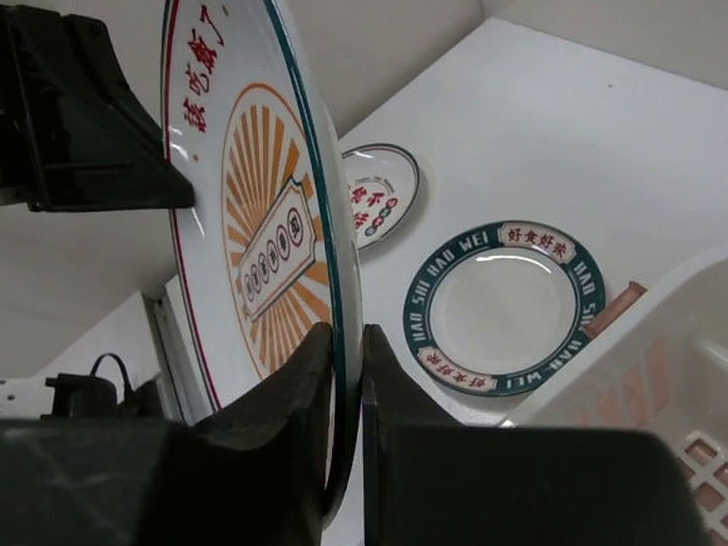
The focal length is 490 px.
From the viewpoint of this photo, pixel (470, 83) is 72.4 cm away.
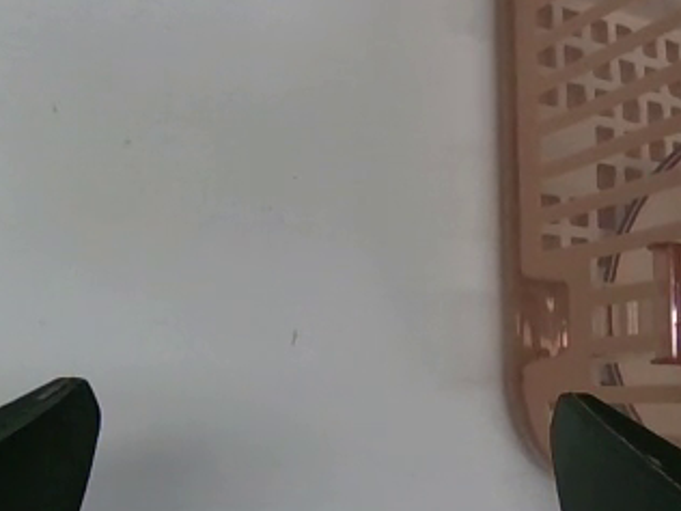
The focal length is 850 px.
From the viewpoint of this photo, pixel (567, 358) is 39.0 cm away.
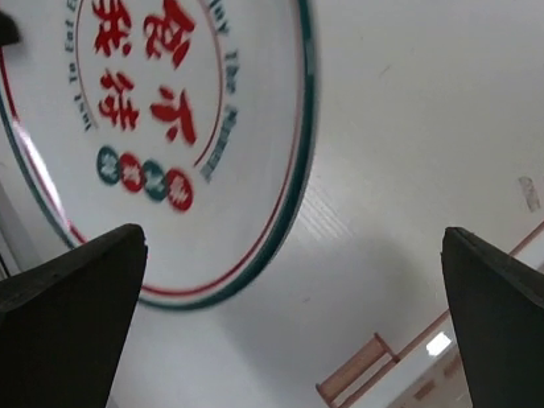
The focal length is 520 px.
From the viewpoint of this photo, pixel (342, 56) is 50.2 cm away.
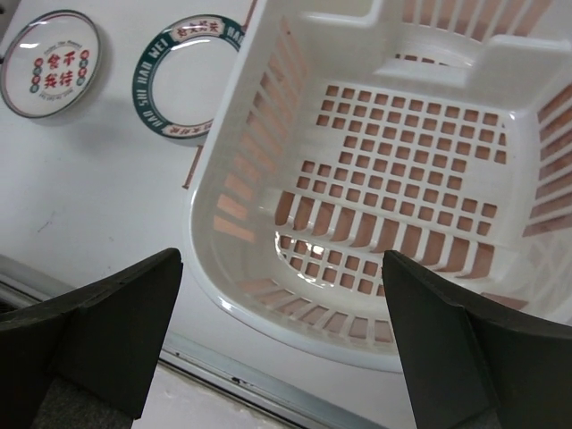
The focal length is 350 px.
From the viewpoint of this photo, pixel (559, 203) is 31.3 cm away.
